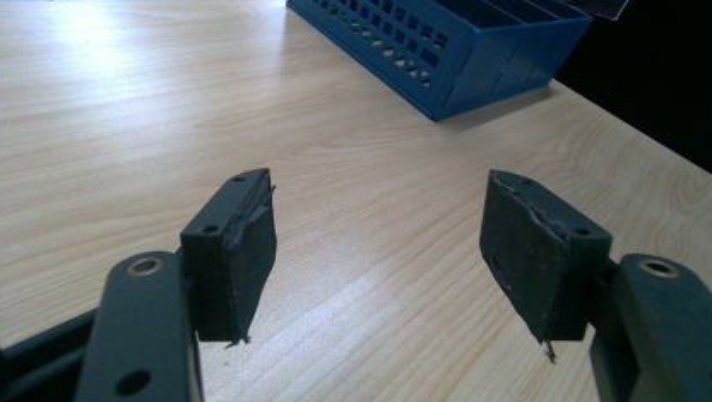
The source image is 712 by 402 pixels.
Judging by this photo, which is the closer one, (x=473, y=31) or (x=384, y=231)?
(x=384, y=231)

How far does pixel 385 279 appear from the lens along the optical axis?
0.216 meters

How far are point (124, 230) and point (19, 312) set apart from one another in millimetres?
54

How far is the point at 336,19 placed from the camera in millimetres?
406

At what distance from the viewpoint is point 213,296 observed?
75mm

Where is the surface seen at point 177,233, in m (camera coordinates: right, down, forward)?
(-0.098, 0.018, 0.203)

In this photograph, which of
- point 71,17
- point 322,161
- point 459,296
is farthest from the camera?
point 71,17

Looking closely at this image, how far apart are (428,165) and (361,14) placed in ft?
0.613

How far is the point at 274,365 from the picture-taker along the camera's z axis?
0.556 ft

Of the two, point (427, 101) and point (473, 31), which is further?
point (427, 101)

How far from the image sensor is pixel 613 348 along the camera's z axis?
67 mm

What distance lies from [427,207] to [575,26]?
309 millimetres

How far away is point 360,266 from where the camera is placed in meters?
0.219

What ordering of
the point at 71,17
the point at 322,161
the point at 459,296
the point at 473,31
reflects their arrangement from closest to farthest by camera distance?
1. the point at 459,296
2. the point at 322,161
3. the point at 473,31
4. the point at 71,17

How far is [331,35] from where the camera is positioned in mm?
416

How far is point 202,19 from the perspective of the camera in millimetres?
378

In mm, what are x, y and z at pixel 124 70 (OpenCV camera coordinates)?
(-181, -102, 288)

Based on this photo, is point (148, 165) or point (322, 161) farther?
point (322, 161)

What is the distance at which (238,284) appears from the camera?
0.254 feet

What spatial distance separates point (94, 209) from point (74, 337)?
0.553 feet

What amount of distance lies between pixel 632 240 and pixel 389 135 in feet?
0.713

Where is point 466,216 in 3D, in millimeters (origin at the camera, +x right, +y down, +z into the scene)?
(81, 11, 272)

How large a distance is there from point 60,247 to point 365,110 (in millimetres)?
243
